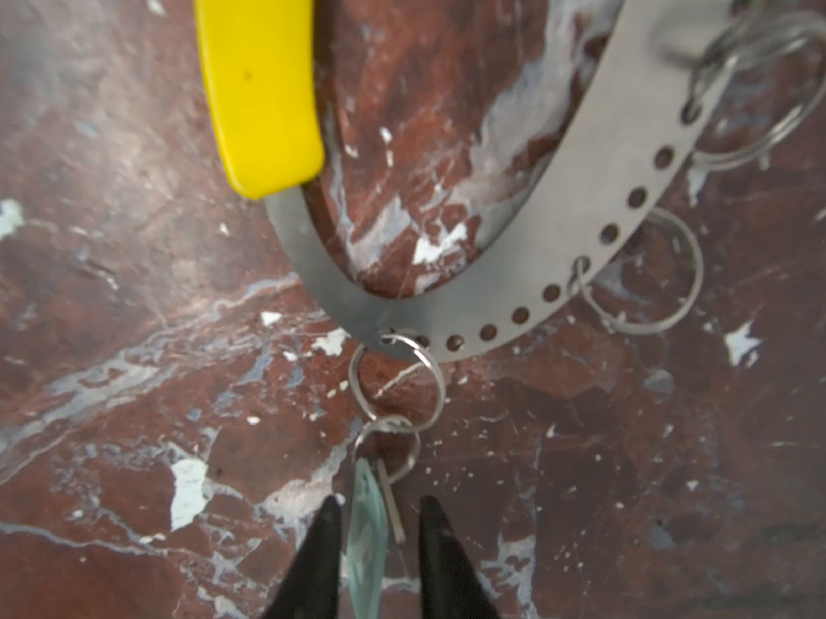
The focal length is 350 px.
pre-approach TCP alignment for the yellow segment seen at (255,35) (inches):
0.7 to the left, 3.9 up
